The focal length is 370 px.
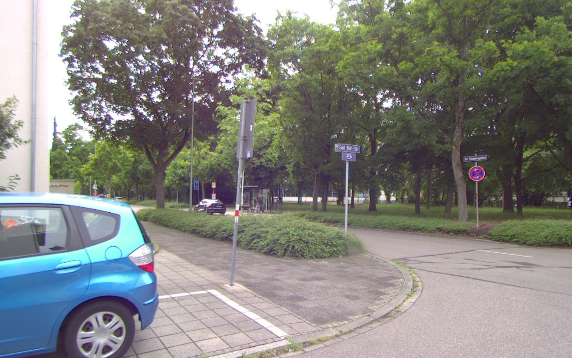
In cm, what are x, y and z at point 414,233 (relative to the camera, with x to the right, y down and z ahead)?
(556, 229, 1660)

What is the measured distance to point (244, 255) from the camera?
8.85 meters

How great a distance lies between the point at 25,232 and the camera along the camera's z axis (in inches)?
162

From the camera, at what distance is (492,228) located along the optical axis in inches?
604

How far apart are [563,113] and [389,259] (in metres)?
14.0

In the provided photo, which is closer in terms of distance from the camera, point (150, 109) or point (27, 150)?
point (27, 150)

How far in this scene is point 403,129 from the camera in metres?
18.3

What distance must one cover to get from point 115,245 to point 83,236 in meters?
0.28

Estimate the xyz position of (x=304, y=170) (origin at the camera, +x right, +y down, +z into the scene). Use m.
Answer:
(1.61, -0.73, 33.51)

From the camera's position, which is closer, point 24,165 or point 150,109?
point 24,165

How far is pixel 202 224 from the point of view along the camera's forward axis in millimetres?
13612

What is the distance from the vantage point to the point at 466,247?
473 inches

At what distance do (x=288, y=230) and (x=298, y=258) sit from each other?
100 cm

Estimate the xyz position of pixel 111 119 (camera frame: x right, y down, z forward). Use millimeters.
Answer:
(-10005, -3243, 20803)

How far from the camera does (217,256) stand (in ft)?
28.6

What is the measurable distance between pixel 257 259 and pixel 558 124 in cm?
1760

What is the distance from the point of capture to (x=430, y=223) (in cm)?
1788

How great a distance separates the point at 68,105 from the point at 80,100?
4.72 feet

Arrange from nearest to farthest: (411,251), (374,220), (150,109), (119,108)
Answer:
(411,251)
(374,220)
(119,108)
(150,109)

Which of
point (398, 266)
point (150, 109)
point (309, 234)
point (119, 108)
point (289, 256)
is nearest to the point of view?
point (398, 266)

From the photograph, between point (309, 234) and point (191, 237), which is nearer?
point (309, 234)

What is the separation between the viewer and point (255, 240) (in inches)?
405

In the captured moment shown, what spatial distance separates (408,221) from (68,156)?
78046 millimetres
